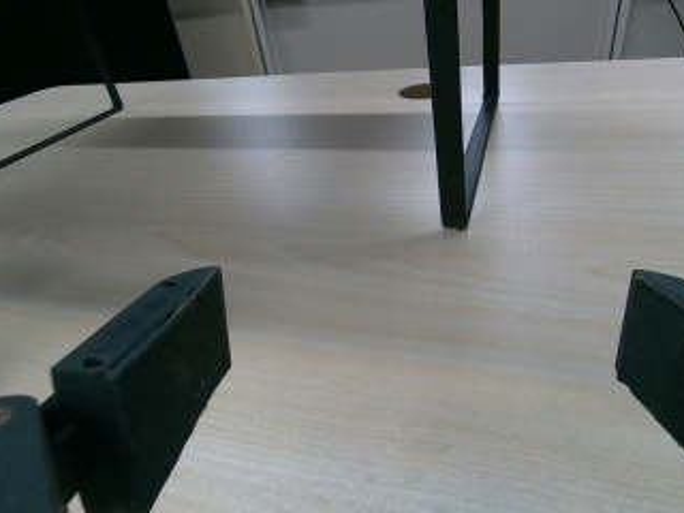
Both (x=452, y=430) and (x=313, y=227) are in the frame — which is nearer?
(x=452, y=430)

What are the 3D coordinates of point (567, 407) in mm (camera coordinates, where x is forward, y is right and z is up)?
(166, 84, -56)

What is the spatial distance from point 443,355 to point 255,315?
0.097m

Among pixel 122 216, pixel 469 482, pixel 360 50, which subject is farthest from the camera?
pixel 360 50

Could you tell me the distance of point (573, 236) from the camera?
0.837ft

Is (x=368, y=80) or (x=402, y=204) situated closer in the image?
(x=402, y=204)

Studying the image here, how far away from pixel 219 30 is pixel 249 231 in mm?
1500

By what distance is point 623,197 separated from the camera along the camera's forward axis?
282mm

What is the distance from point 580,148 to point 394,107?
0.677 feet

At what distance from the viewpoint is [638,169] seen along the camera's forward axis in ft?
1.012

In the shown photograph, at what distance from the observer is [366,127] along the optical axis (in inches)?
17.86

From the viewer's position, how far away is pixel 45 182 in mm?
443

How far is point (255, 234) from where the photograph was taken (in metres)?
0.311

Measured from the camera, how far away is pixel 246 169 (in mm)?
407

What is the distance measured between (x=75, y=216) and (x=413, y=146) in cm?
27.7

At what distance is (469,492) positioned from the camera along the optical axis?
146 mm

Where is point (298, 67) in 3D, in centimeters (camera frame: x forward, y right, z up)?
(149.1, -13.6, 60.3)
